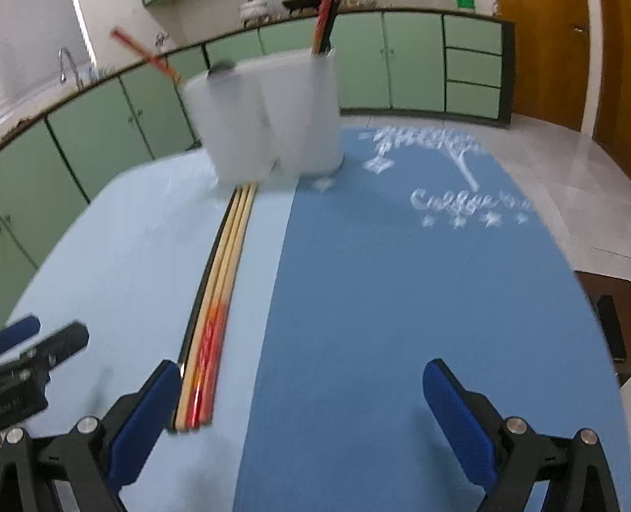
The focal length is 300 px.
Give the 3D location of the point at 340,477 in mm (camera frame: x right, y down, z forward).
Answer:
(12, 98, 107)

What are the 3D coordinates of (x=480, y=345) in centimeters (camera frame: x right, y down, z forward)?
(9.2, 4.8, 14.3)

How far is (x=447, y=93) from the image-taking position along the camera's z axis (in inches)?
63.43

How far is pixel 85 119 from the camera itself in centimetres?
105.1

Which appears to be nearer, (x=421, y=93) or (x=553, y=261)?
(x=553, y=261)

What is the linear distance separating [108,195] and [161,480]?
0.429 metres

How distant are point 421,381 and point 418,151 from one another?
26.2 centimetres

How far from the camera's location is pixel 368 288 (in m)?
0.185

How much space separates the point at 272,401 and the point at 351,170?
0.759ft

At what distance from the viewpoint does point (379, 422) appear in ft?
0.408

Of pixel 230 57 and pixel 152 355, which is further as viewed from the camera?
pixel 230 57

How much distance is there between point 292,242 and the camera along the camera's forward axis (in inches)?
8.90

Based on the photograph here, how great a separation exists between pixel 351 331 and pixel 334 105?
0.204 meters

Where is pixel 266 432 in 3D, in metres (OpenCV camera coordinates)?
(-0.024, 0.086, 0.128)

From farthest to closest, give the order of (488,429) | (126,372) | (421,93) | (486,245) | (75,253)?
1. (421,93)
2. (75,253)
3. (486,245)
4. (126,372)
5. (488,429)

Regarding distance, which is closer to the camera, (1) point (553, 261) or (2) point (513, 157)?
(1) point (553, 261)

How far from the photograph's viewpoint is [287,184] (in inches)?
11.53

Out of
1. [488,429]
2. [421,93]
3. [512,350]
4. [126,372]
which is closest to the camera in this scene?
[488,429]

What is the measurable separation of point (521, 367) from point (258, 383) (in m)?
0.147

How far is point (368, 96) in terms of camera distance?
1.809 metres

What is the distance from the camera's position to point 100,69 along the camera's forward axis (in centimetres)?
142.5

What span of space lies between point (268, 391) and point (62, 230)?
1.511 metres

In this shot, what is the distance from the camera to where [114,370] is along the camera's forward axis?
0.162 m
